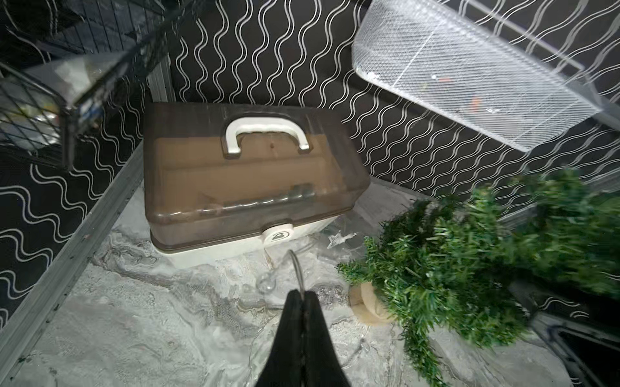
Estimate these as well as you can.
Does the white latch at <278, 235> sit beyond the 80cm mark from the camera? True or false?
false

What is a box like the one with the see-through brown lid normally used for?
It's normally used for storing and carrying small items.

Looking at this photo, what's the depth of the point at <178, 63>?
50cm

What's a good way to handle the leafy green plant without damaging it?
Gently, without crushing or pulling its leaves.

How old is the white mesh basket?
The photo can't show how old the basket is.

